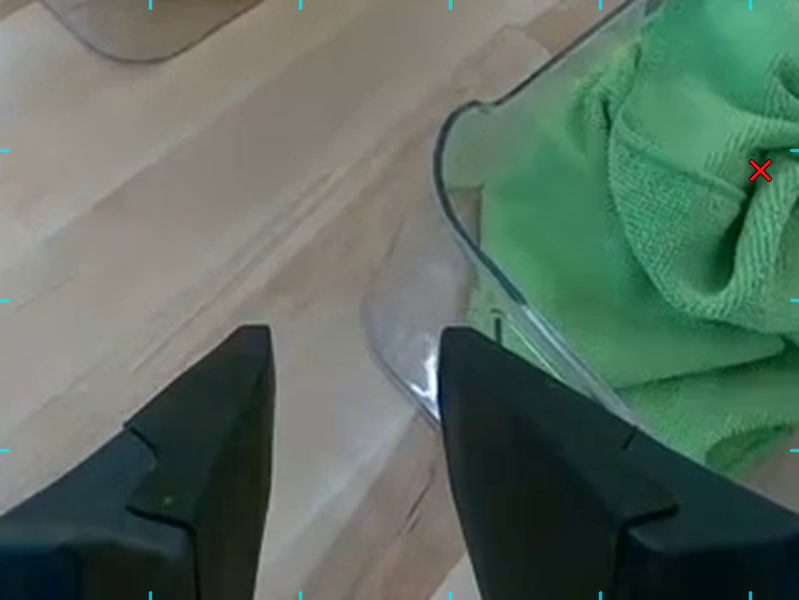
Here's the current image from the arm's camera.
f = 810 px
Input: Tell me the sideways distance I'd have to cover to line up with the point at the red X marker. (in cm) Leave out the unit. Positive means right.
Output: +14.8
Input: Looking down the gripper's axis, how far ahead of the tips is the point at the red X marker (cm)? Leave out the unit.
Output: 16.7
